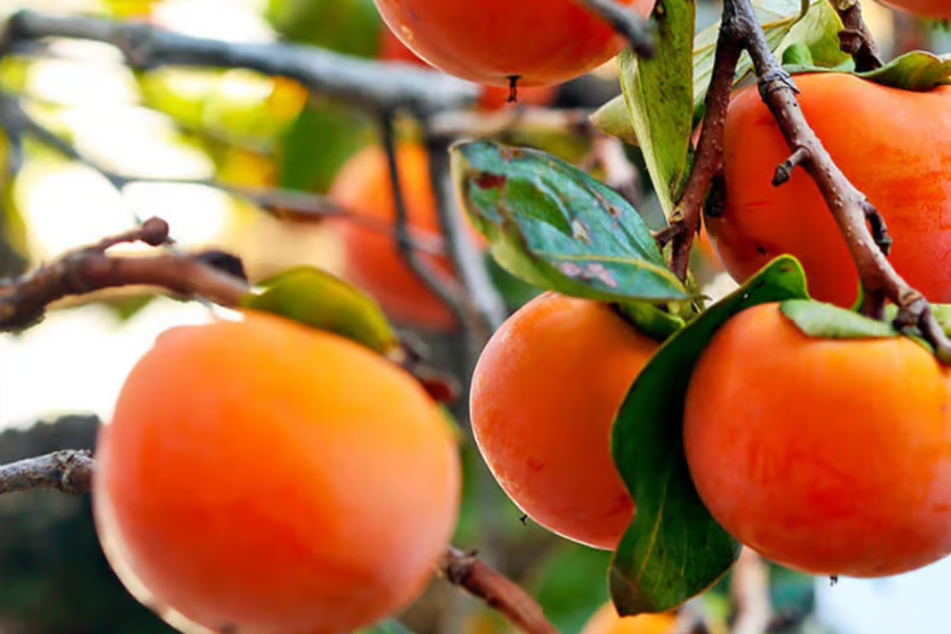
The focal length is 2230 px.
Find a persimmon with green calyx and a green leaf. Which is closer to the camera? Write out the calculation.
Persimmon with green calyx: at (273, 482), depth ≈ 42.1 cm
Green leaf: at (663, 472), depth ≈ 50.9 cm
Comparison: 42.1 < 50.9
Closer to the camera: persimmon with green calyx
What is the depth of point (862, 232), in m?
0.494
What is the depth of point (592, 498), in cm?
51.1
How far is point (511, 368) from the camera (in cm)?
51.0
